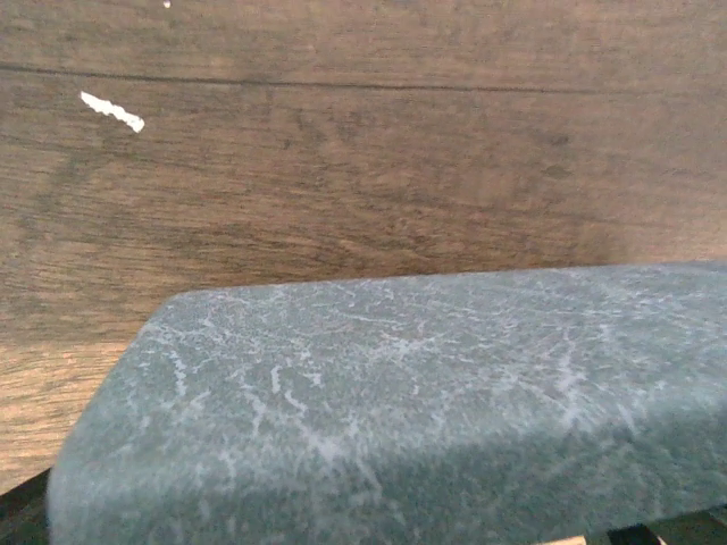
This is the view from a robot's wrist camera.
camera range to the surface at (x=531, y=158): 13 cm
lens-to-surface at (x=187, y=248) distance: 12 cm
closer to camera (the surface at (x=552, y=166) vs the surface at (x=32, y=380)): the surface at (x=32, y=380)
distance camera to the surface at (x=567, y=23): 13 cm
